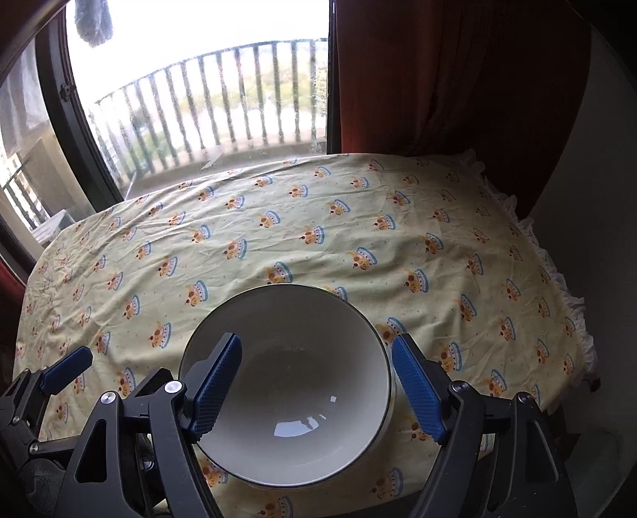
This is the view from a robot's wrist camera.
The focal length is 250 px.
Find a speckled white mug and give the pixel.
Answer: no speckled white mug visible
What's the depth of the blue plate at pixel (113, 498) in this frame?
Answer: no blue plate in view
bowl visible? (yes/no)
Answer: yes
